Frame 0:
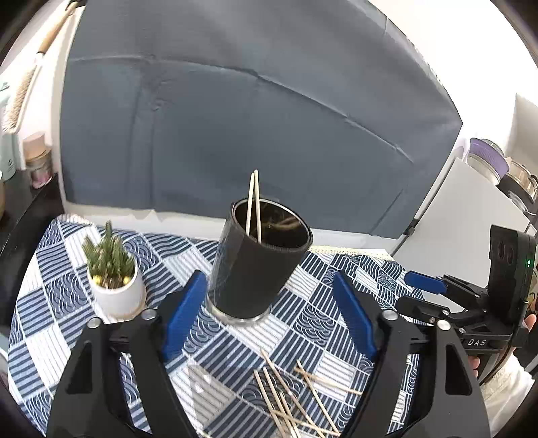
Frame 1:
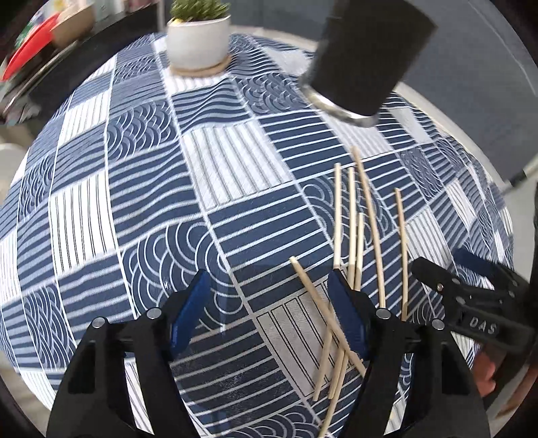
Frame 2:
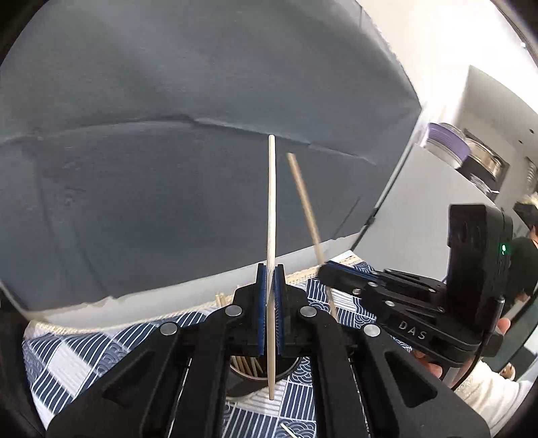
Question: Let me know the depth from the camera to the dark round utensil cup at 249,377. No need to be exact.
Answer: 6 in.

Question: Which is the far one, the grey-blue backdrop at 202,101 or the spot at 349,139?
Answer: The spot at 349,139.

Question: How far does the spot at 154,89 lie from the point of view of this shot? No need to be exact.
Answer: 6 in.

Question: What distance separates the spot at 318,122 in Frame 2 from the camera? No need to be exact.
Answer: 13 in.

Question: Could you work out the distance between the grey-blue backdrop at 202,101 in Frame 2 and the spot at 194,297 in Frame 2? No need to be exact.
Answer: 15 in.

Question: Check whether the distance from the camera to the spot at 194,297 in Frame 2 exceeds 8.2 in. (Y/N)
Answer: Y.

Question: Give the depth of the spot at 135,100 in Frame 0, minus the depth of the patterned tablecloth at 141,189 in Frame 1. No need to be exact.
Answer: 5 in.

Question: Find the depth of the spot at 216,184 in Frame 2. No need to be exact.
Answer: 11 in.

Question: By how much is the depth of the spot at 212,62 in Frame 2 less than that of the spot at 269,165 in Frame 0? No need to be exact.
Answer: 10 in.

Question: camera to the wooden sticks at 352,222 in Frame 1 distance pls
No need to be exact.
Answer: 6 in.

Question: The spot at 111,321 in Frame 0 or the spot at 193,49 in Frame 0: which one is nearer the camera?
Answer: The spot at 111,321 in Frame 0.

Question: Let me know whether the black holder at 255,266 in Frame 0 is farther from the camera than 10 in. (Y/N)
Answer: N.

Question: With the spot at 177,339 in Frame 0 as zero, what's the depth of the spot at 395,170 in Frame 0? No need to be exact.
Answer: 18 in.

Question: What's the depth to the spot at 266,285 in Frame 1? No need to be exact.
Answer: 5 in.

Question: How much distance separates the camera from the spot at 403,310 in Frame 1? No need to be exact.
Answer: 5 in.

